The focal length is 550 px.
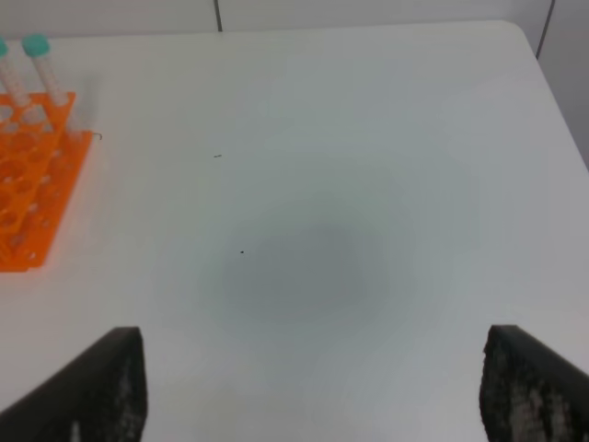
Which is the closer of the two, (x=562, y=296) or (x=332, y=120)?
(x=562, y=296)

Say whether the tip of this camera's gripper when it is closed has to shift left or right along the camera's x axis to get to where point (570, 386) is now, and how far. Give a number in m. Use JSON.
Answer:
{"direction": "right", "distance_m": 0.040}

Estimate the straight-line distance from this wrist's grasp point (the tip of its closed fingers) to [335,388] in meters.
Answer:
0.28

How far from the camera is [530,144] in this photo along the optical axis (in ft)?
1.76

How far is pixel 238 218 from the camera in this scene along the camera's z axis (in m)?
0.49

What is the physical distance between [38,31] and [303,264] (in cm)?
49.4

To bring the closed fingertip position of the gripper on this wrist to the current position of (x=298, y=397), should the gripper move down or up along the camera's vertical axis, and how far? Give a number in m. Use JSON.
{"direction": "down", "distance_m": 0.089}

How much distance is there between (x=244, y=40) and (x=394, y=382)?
1.524 ft

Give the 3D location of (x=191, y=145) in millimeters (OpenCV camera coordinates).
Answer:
(-101, -79, 559)

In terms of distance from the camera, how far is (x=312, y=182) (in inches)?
20.39

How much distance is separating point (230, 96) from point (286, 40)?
0.12 meters

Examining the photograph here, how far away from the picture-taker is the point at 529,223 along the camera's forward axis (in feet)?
1.56

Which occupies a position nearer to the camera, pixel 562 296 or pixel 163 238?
pixel 562 296

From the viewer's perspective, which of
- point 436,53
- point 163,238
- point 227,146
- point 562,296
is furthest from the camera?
point 436,53

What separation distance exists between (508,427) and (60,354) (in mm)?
378

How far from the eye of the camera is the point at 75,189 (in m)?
0.53

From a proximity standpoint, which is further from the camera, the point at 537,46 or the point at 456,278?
the point at 537,46

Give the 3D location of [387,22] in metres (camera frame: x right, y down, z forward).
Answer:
(0.117, -0.248, 0.686)

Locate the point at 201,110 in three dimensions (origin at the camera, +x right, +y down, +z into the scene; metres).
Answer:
(-0.098, -0.123, 0.596)

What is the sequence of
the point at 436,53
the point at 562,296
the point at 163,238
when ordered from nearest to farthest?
the point at 562,296 → the point at 163,238 → the point at 436,53

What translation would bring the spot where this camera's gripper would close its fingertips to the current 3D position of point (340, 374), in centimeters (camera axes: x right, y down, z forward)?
(2.9, 7.5, 27.4)

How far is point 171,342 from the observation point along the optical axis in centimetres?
41.7

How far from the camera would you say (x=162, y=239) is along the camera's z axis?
18.96 inches

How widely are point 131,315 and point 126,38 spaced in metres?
0.41

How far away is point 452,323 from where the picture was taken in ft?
1.36

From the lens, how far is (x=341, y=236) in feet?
1.56

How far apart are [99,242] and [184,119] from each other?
0.17 meters
